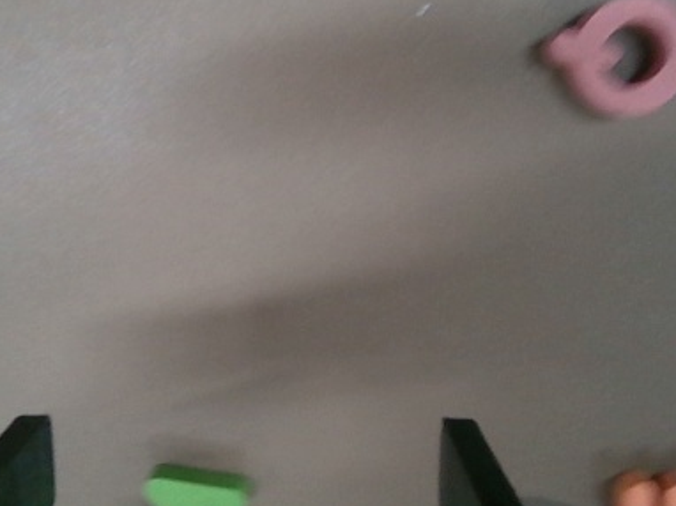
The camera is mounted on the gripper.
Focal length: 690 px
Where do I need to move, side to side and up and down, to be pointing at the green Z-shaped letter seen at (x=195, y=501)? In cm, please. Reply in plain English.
In its own frame, the gripper should go toward the green Z-shaped letter seen at (x=195, y=501) by 1.9 centimetres left and 3.9 centimetres down.
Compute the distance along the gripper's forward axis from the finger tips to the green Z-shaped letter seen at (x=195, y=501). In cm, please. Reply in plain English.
Measured along the approach axis, the fingertips are short of the green Z-shaped letter seen at (x=195, y=501) by 5.0 centimetres.
